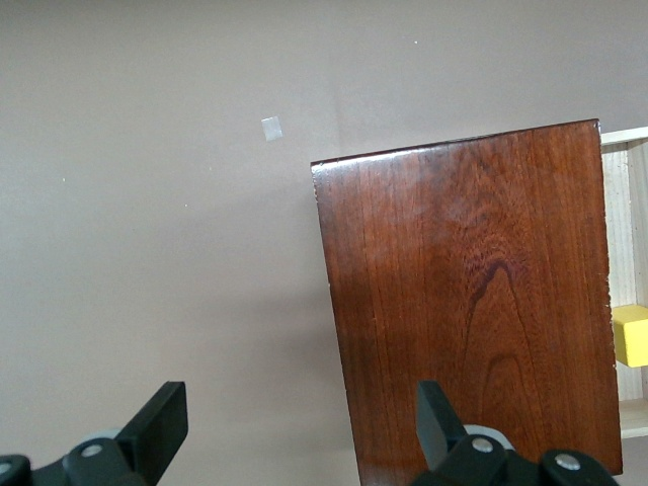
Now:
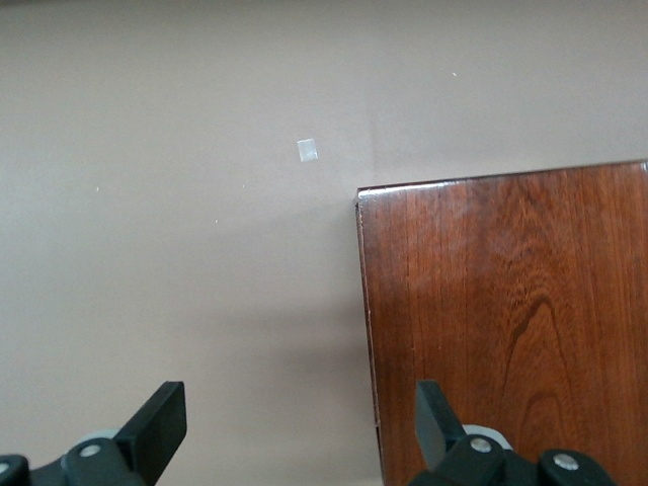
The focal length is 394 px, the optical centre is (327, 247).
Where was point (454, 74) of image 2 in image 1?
[415, 42]
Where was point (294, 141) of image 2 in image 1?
[258, 120]
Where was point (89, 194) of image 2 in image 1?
[56, 185]
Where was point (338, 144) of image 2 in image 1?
[303, 120]
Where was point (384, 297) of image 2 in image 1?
[342, 269]
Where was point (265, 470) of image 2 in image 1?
[252, 446]
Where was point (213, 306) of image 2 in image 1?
[188, 290]
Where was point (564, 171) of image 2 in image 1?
[515, 134]
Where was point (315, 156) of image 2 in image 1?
[280, 134]
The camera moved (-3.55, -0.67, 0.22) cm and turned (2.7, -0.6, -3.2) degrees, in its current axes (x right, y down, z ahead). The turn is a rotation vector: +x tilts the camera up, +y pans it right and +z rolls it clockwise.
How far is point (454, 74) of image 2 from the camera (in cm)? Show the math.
In image 1: (415, 42)
Lens distortion: small
Corrected for the turn = (415, 42) rotated by (-2.7, 0.6, 3.2) degrees = (428, 70)
Shift in x = 428 - 454 = -26 px
Pixels from centre = 428 - 327 = 101 px
Depth = (focal length × move right - pixels from centre × move ahead) / shift = (394 × (-3.55) - 101 × 0.22) / (-26) = (-1398.7 - 22.22) / (-26) = -1420.92 / (-26) = 54.7 cm
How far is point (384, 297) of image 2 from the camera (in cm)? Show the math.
In image 1: (342, 269)
Lens distortion: small
Corrected for the turn = (342, 269) rotated by (-2.7, 0.6, 3.2) degrees = (344, 289)
Shift in x = 344 - 384 = -40 px
Pixels from centre = 344 - 327 = 17 px
Depth = (focal length × move right - pixels from centre × move ahead) / shift = (394 × (-3.55) - 17 × 0.22) / (-40) = (-1398.7 - 3.74) / (-40) = -1402.44 / (-40) = 35.1 cm
